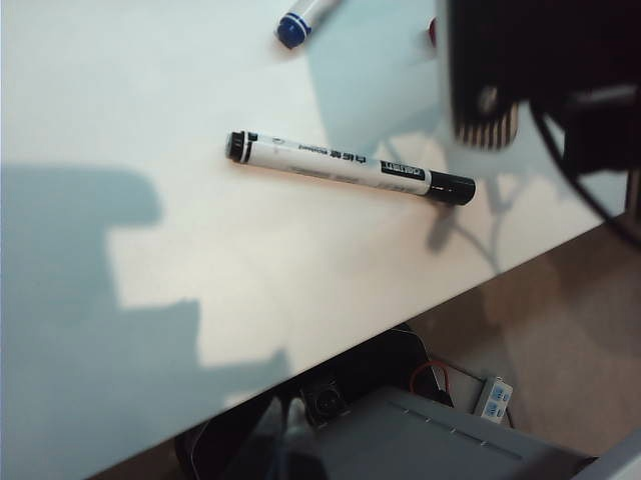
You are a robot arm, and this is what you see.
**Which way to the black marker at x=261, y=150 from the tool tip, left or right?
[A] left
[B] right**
[A] left

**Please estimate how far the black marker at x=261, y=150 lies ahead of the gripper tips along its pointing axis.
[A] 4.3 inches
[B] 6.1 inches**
[B] 6.1 inches

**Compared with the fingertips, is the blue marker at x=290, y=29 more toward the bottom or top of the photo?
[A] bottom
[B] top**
[B] top

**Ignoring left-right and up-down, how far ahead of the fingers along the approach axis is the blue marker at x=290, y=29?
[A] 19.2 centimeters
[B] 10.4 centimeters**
[A] 19.2 centimeters

